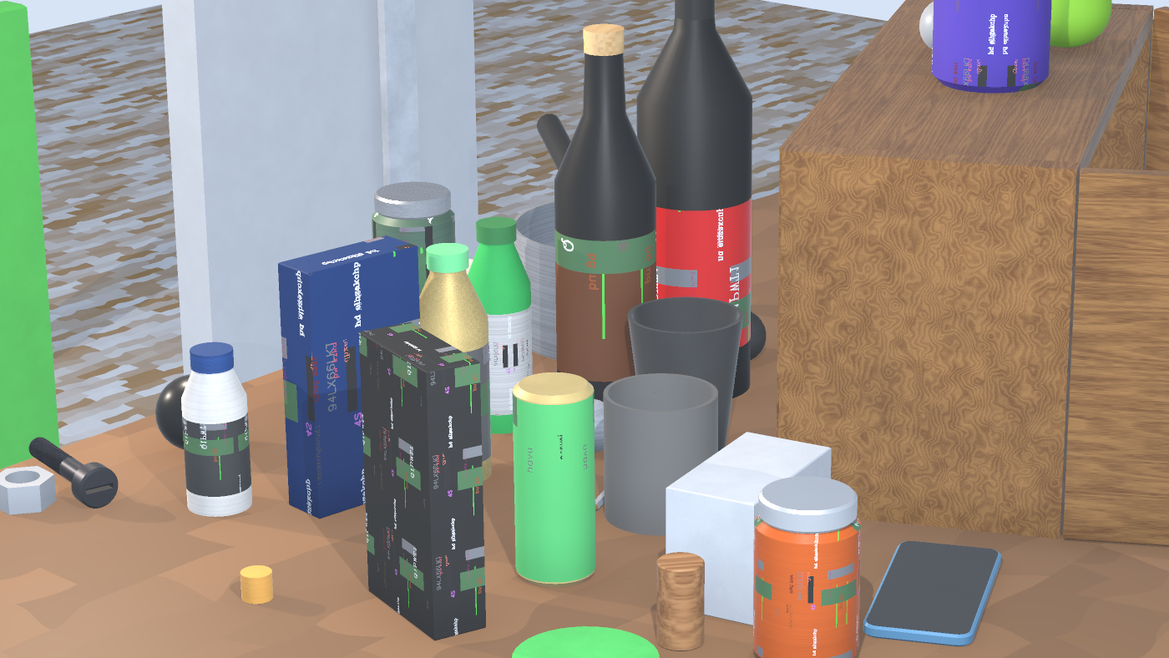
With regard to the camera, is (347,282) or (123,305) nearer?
(347,282)

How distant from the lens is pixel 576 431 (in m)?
1.851

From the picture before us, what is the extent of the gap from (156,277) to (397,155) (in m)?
1.035

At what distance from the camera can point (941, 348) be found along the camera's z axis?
193.4cm

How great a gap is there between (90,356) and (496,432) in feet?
9.581

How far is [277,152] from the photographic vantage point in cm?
433.0

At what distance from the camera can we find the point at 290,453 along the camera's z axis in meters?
2.009

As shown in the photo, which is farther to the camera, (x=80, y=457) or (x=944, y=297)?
(x=80, y=457)

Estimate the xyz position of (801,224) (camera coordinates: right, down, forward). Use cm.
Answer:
(14.6, -7.1, 193.4)

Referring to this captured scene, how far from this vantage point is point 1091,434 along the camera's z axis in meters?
1.919

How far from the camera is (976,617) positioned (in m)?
1.815

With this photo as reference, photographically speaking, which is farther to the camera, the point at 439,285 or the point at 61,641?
the point at 439,285

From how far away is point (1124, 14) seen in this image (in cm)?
230.8

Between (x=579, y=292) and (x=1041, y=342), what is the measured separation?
14.87 inches

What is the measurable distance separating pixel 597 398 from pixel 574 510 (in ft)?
0.952

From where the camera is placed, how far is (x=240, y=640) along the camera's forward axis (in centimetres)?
181.3

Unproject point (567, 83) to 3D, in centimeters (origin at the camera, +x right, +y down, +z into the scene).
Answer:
(-4.1, -58.1, 680.0)
